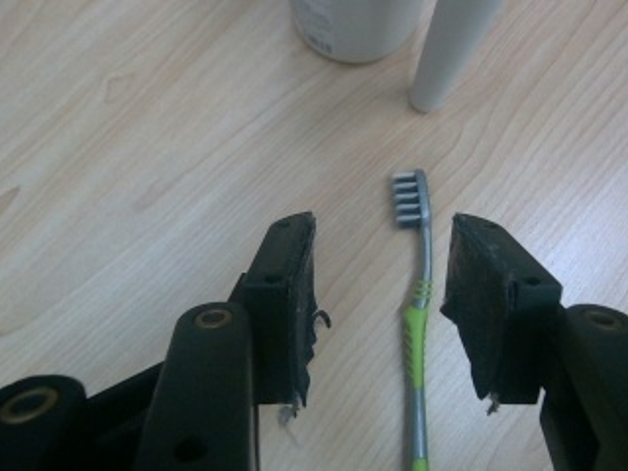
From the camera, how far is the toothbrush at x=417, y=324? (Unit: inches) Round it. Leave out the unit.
8
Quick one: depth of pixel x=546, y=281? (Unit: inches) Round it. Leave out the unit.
3
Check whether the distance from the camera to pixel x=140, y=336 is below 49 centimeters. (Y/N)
Y
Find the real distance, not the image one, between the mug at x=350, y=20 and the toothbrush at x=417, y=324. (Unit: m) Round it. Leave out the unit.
0.14
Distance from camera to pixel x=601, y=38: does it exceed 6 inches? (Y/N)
Y
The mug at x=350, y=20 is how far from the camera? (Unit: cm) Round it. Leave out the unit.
19
